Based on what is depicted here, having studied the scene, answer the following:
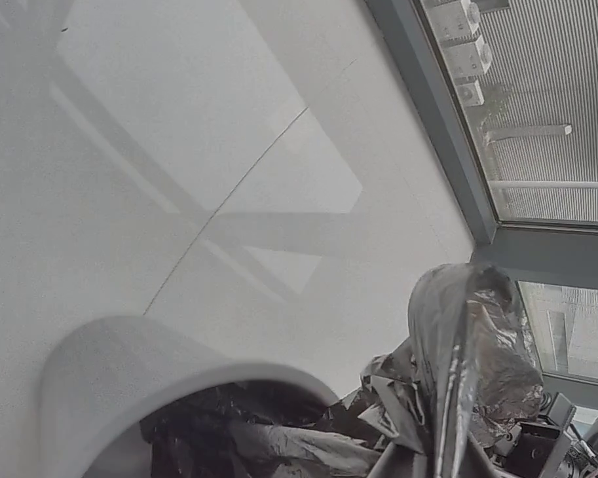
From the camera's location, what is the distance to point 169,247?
37.2 centimetres

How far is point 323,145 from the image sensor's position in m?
0.509

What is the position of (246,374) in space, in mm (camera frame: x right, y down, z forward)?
(-75, 175, 444)

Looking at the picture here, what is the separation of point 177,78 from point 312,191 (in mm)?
234

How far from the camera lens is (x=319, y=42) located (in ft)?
1.585

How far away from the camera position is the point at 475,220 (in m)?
0.803

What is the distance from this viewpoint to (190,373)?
0.391 m

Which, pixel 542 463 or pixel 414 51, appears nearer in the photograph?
pixel 542 463

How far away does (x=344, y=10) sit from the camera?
1.674ft

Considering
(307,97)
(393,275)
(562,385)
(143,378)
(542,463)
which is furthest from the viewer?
(562,385)

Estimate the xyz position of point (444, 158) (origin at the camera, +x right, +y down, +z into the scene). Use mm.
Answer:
(324, -190, 721)

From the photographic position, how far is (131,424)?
0.343 m

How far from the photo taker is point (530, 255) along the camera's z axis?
709mm

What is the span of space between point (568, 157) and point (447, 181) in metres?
0.301

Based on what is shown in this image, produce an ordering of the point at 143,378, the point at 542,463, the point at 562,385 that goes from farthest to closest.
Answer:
the point at 562,385 > the point at 143,378 > the point at 542,463

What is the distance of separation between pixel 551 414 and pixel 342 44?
0.584 meters

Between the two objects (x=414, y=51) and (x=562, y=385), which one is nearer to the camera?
(x=414, y=51)

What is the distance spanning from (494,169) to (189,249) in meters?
0.722

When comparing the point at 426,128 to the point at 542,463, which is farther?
the point at 426,128

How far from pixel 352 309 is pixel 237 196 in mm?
282

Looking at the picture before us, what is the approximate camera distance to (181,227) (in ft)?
1.244

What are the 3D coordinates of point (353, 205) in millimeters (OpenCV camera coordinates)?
(88, -56, 565)

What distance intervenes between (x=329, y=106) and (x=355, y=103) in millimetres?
66
